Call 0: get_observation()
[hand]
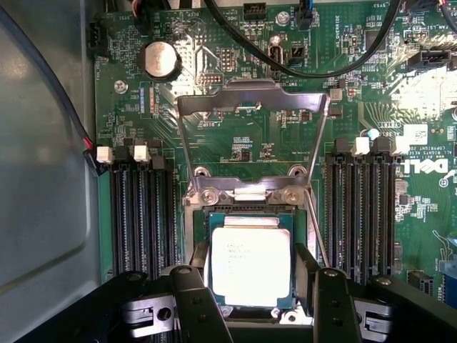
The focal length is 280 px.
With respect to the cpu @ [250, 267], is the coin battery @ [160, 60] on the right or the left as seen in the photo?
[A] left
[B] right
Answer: [A] left
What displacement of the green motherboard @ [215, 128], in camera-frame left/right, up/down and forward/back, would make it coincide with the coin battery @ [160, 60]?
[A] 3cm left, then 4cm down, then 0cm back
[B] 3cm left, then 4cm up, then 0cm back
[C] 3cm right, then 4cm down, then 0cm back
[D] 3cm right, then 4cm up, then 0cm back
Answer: [B] 3cm left, then 4cm up, then 0cm back
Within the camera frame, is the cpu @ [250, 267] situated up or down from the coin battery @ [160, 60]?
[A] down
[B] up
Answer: [A] down
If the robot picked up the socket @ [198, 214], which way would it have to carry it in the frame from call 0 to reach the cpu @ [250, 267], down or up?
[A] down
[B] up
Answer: [A] down
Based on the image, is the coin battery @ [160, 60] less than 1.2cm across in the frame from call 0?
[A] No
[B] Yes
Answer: [A] No
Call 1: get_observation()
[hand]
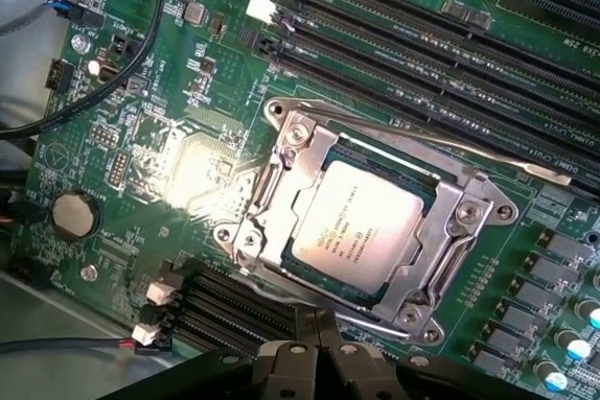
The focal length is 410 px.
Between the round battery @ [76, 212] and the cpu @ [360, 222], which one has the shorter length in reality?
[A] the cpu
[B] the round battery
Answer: [B] the round battery
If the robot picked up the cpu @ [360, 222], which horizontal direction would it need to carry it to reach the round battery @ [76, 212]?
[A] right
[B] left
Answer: [B] left
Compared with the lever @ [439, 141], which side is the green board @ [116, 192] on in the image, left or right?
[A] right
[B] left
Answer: [B] left
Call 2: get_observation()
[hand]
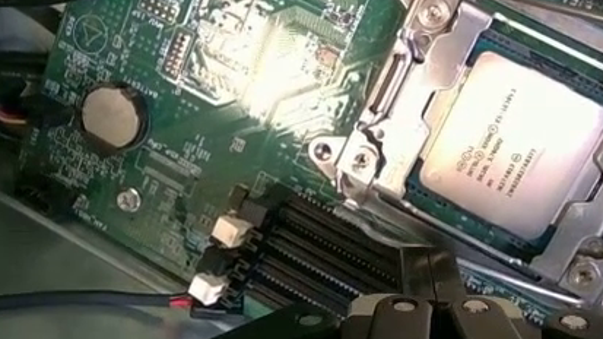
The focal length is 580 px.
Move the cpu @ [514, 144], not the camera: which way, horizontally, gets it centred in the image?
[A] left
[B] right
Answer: [A] left
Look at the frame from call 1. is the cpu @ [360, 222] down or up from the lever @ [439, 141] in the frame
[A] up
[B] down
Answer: [B] down
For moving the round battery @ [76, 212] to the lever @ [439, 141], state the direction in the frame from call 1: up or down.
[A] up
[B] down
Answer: [A] up
